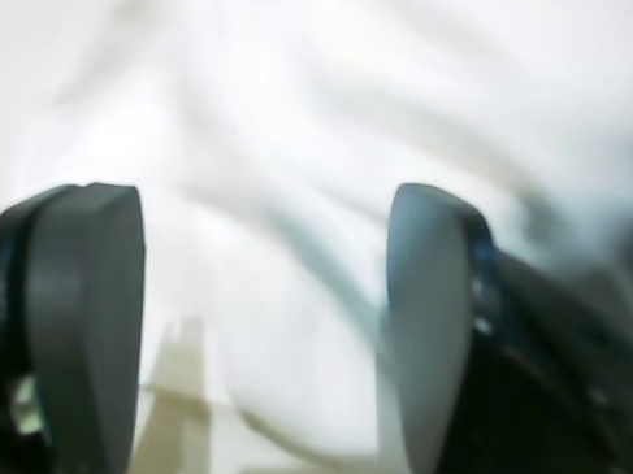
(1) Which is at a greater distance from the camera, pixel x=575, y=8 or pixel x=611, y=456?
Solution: Pixel x=575, y=8.
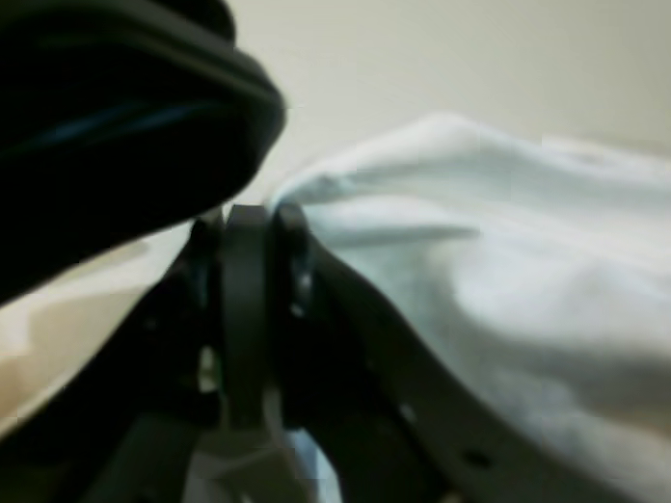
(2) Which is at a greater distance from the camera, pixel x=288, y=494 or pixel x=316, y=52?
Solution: Pixel x=316, y=52.
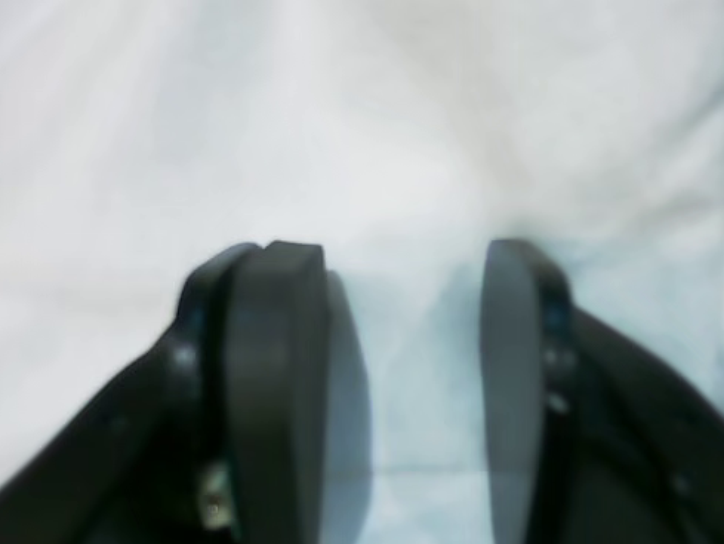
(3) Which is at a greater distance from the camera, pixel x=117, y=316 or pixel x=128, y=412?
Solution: Pixel x=117, y=316.
